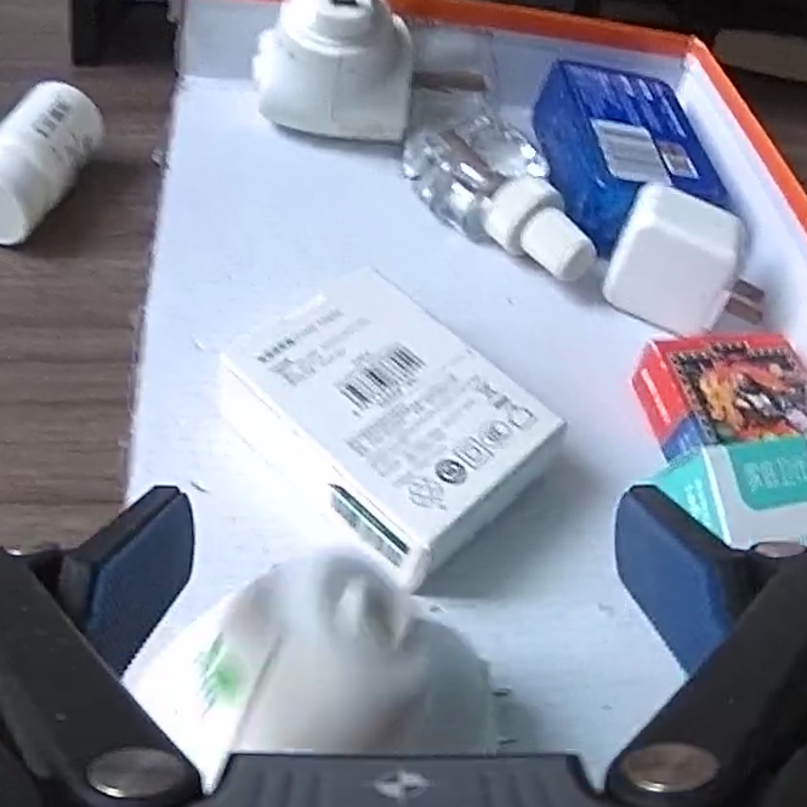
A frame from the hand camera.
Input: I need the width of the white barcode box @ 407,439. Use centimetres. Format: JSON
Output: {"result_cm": 7.8}
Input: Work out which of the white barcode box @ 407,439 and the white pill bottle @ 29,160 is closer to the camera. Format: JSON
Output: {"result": "white barcode box"}
